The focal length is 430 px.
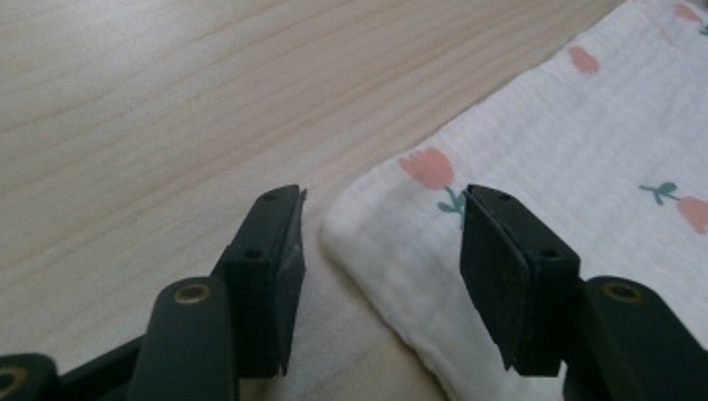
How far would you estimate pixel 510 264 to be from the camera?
0.075 metres

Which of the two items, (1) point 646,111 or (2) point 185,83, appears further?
(1) point 646,111

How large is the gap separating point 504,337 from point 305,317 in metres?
0.047

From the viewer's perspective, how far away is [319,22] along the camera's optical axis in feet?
0.520

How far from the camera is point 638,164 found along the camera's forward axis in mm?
160

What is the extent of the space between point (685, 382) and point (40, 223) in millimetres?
126

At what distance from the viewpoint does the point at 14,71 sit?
119 millimetres

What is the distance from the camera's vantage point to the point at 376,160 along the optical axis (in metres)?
0.133

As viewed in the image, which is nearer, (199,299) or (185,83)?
(199,299)

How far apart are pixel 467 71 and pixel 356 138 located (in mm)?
59

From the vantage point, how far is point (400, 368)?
10.4 centimetres

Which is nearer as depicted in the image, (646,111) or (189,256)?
(189,256)

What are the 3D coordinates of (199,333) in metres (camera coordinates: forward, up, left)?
(0.059, -0.018, 0.021)

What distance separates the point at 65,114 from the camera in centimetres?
11.6

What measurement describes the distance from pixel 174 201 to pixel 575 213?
124 mm

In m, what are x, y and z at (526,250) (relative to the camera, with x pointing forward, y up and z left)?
(0.072, -0.008, -0.029)

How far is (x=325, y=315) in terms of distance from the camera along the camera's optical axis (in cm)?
10.6

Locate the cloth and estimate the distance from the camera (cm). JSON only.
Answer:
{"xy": [616, 154], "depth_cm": 16.0}
